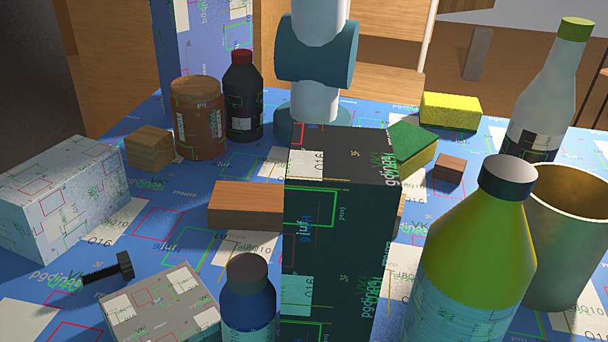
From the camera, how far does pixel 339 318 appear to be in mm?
315

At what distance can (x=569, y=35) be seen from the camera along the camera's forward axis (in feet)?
1.448

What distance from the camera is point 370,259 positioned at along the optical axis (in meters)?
0.281

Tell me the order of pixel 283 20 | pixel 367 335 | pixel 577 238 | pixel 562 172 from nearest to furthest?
1. pixel 367 335
2. pixel 577 238
3. pixel 562 172
4. pixel 283 20

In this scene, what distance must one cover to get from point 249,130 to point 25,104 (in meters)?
0.474

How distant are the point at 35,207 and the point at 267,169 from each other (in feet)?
0.925

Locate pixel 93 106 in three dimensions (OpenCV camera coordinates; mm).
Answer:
(-870, -265, 1814)

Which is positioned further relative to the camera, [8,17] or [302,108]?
[8,17]

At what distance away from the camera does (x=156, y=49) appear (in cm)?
66.4

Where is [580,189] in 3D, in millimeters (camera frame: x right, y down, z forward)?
(274, 18, 435)

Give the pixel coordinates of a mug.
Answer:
(564, 234)

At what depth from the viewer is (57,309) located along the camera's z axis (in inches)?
15.74

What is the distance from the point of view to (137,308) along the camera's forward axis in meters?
0.371

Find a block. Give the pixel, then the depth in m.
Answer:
(246,206), 0.491 m

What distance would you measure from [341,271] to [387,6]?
1.905 metres

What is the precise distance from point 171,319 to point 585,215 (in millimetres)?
405

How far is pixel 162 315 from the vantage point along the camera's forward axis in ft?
1.204

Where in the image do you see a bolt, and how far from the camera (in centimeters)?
[114,269], 42.0 centimeters

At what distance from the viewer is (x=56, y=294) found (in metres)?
0.413

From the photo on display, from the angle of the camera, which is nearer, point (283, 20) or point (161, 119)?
point (283, 20)

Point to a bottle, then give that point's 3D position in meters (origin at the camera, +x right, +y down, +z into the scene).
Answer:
[476,260], at (0.102, 0.053, 0.261)
